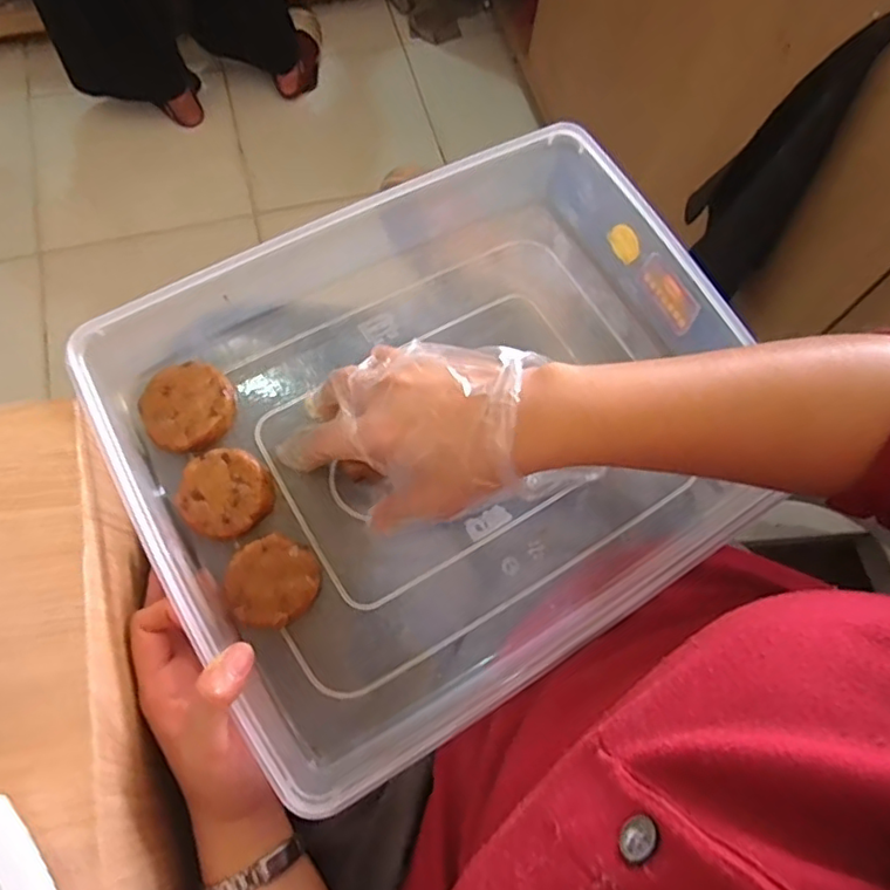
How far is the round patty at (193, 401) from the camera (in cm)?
41.2
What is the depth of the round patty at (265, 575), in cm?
39.1
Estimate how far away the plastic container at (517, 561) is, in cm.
41.3
